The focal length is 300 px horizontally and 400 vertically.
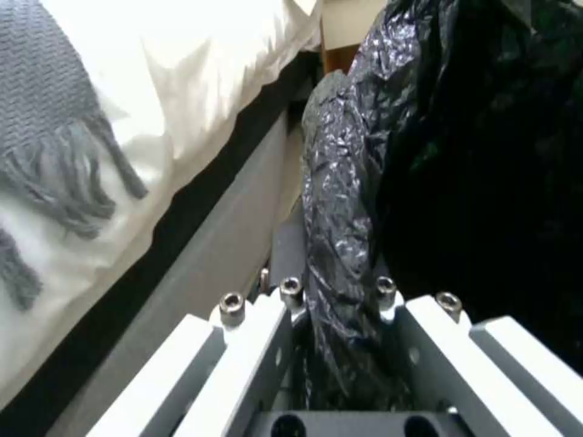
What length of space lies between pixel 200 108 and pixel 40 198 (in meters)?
0.27

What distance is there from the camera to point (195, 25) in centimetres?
50.8

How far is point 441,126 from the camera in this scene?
163mm

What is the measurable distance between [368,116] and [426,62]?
1.37 inches

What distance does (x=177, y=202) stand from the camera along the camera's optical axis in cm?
52.2

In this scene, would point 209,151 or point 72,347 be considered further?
point 209,151

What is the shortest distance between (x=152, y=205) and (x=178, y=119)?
116 mm

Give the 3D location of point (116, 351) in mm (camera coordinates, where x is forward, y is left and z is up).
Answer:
(411, 244, -141)

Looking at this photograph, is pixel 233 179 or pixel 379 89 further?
pixel 233 179

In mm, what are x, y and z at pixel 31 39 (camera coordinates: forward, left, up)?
(291, 257, 131)

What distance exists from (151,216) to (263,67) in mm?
463

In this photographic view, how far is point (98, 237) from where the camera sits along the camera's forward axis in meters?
0.33

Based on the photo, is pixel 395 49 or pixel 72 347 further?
pixel 72 347

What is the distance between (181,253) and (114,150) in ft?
0.72

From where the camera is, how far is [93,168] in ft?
1.05

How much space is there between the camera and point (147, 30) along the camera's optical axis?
413 mm

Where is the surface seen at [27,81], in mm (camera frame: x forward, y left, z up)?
(282, 253, 97)

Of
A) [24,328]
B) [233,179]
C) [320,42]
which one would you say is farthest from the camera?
[320,42]

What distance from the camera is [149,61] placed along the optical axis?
40.8cm

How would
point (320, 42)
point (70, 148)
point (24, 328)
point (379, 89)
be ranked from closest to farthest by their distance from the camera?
1. point (379, 89)
2. point (24, 328)
3. point (70, 148)
4. point (320, 42)

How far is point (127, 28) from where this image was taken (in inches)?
15.15

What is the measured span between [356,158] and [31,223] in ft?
1.01

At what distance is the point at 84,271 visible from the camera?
318 millimetres
